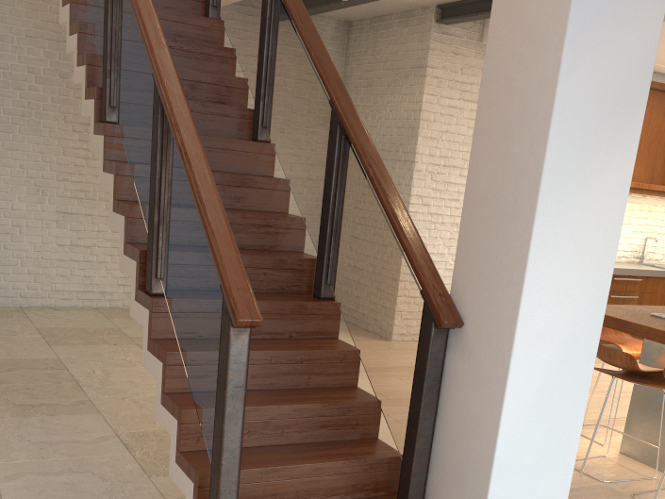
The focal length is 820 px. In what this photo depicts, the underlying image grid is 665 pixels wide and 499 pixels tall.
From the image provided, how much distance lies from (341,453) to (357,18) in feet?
20.2

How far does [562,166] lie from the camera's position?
3.07 metres

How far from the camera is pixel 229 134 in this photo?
17.1 feet

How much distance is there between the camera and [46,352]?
20.5 feet

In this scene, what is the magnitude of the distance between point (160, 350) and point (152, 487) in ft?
2.39

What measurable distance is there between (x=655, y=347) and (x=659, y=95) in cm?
436

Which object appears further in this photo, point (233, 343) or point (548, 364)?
point (548, 364)

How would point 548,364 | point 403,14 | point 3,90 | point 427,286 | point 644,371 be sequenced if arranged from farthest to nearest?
point 403,14 → point 3,90 → point 644,371 → point 427,286 → point 548,364

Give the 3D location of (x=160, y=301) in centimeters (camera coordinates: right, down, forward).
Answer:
(-79, 24, 384)

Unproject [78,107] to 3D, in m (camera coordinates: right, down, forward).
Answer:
(-2.32, -1.27, 7.94)

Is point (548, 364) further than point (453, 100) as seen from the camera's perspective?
No

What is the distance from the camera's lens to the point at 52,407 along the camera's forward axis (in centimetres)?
495

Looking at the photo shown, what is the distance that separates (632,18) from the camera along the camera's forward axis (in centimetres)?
312

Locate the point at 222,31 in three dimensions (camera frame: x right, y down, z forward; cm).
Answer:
(-74, -143, 589)

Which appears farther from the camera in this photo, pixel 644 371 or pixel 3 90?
pixel 3 90

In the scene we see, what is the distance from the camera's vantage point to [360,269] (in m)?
4.02

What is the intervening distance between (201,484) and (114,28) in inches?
102

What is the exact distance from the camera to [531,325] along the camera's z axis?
123 inches

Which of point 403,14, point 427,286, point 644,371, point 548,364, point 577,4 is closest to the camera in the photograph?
point 577,4

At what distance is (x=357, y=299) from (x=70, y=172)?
188 inches

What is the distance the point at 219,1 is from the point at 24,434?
3114 mm

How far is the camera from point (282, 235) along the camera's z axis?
4632 millimetres

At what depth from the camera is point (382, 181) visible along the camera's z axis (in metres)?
3.87
